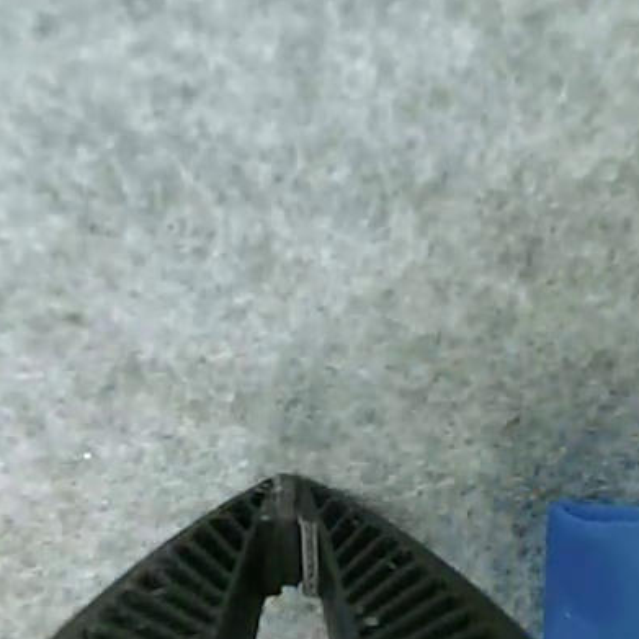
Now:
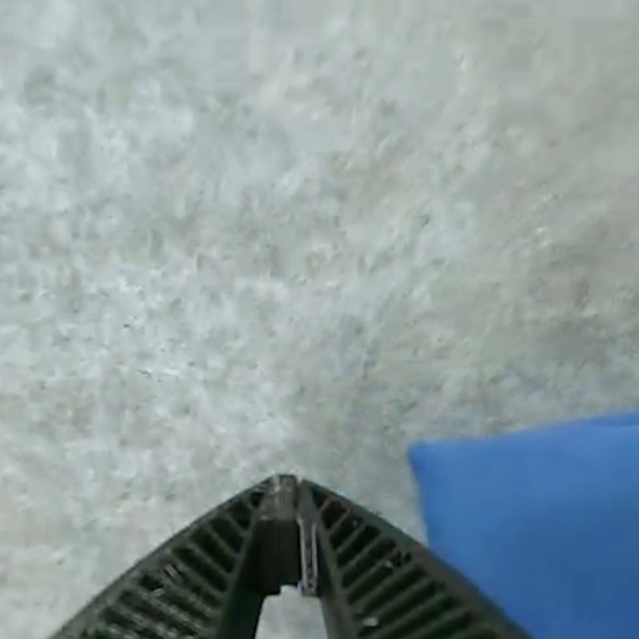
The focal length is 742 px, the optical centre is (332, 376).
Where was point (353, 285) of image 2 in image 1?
[620, 312]
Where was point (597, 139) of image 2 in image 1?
out of view
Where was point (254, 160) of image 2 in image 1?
[545, 121]
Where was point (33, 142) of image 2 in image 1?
[244, 39]
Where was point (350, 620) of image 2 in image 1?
on the gripper
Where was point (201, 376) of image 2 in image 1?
[396, 385]
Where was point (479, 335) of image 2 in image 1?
out of view
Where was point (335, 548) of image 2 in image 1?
on the gripper
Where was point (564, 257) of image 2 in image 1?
out of view
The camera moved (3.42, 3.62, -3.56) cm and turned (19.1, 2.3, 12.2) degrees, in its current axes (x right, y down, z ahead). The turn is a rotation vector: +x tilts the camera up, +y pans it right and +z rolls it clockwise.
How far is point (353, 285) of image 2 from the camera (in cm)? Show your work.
In image 1: (620, 312)
Lens distortion: small
Corrected for the turn = (620, 312) rotated by (-19.1, -2.3, -12.2) degrees = (596, 503)
Disparity in x = 596 - 353 = 243 px
Pixels from centre = 596 - 332 = 264 px
Depth = (focal length * move right - pixels from centre * move ahead) / disparity = (742 * 3.42 - 264 * (-3.56)) / 243 = (2537.64 - (-939.84)) / 243 = 3477.48 / 243 = 14.3 cm
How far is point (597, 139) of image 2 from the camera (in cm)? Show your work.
In image 1: out of view, so can't triangulate
Estimated depth: about 14.7 cm
